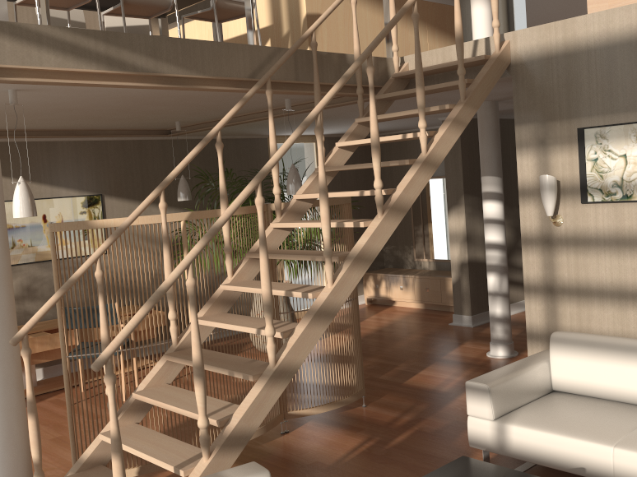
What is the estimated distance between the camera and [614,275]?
14.9 ft

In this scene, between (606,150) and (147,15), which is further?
(147,15)

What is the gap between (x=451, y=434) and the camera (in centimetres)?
492

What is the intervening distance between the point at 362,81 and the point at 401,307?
492cm

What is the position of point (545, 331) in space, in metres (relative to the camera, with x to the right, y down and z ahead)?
(1.57, 0.65, 4.98)

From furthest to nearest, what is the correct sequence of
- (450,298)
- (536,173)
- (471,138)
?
(450,298), (471,138), (536,173)

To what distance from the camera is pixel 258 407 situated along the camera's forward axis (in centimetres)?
355

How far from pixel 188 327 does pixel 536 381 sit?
210 cm

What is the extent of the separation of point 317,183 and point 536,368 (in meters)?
1.88

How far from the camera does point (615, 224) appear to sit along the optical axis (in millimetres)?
4510

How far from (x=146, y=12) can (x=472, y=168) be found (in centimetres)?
416

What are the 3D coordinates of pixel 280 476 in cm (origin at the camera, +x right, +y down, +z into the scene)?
(-23, 145, 448)

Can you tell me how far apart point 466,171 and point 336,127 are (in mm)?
1616

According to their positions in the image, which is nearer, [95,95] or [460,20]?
[460,20]

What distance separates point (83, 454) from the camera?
4017 millimetres

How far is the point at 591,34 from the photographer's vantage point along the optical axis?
4492 mm

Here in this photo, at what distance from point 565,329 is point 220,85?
2.80 m

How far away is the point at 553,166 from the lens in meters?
4.79

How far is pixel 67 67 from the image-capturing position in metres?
4.02

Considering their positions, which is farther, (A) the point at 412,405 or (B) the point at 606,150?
(A) the point at 412,405

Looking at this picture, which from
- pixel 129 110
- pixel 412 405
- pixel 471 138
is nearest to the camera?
pixel 412 405

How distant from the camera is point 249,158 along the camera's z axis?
29.8 feet

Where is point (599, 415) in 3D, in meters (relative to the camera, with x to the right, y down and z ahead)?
(1.52, 0.96, 3.88)
